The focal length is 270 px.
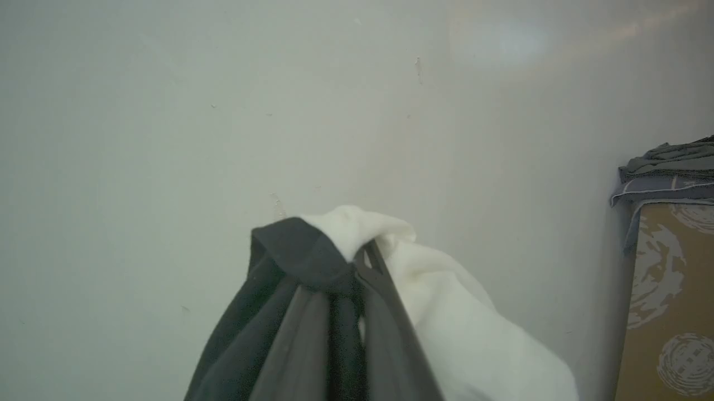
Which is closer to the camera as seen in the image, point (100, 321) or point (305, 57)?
point (100, 321)

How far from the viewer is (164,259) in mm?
362

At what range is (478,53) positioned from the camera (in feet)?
1.888

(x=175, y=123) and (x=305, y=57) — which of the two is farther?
(x=305, y=57)

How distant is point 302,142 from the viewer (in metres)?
0.450

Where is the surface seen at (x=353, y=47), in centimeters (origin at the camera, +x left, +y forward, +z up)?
(0.0, 47.8, 25.8)

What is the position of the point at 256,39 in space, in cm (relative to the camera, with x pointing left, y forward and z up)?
(15.0, 42.1, 24.1)

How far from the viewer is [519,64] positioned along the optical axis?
2.023ft

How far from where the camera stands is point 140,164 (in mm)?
353

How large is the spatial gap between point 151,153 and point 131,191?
5.5cm

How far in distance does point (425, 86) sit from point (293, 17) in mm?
266

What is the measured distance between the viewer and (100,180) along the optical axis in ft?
1.104

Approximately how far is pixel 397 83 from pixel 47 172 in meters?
0.529

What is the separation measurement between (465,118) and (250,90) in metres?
0.416

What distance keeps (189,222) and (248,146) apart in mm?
135

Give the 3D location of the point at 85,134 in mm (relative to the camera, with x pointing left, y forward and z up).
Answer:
(347, 342, 78)

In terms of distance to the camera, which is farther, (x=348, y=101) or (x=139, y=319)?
(x=348, y=101)

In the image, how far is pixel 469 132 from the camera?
0.574 m

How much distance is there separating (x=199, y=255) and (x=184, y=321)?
0.307 feet

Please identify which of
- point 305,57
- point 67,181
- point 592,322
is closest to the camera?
point 67,181

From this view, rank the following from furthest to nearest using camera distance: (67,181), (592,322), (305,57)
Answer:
1. (592,322)
2. (305,57)
3. (67,181)

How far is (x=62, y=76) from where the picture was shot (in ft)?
1.095

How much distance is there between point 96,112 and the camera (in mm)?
347
